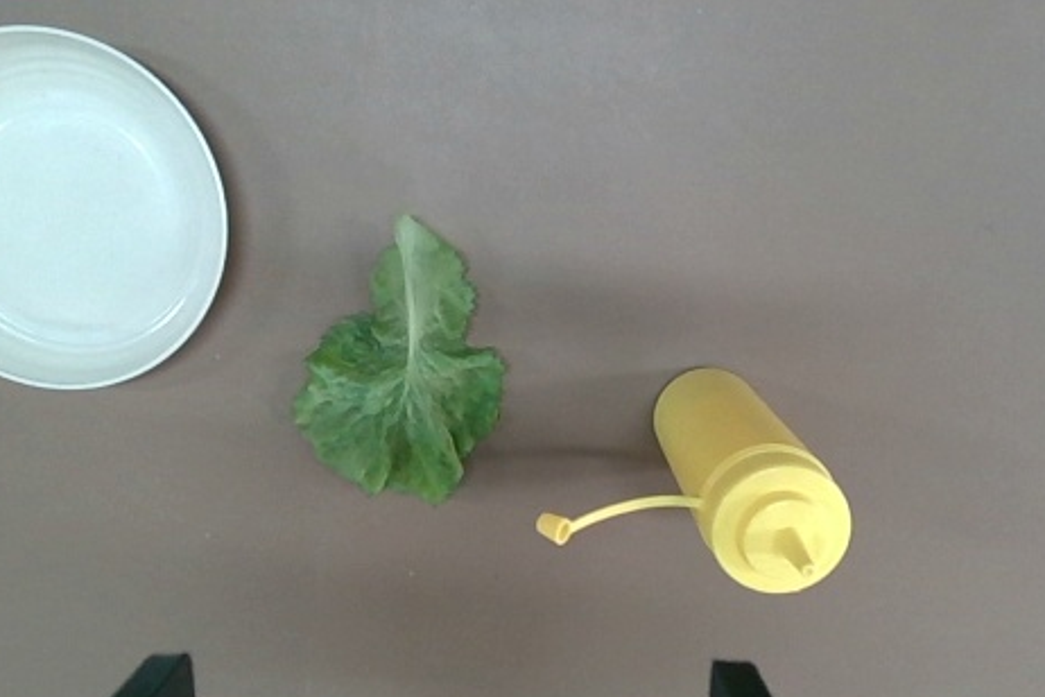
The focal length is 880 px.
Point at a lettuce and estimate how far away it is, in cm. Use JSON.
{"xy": [394, 403], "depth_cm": 51.6}
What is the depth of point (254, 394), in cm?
53.3
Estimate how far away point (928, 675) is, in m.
0.585
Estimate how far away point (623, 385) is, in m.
0.533
